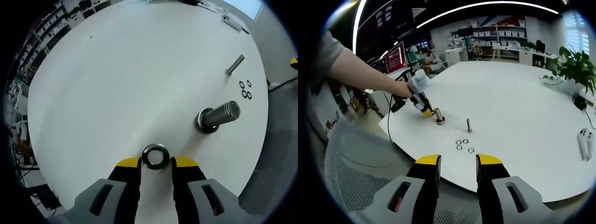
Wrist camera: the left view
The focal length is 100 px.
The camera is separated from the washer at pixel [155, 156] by 0.129 m.
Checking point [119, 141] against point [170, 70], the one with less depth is point [119, 141].
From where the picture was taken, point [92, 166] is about 0.126 m away.
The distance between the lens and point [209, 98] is 0.149 m.
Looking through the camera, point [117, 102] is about 0.151 m away.
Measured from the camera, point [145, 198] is 0.114 m away.
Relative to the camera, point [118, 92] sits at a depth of 0.155 m.
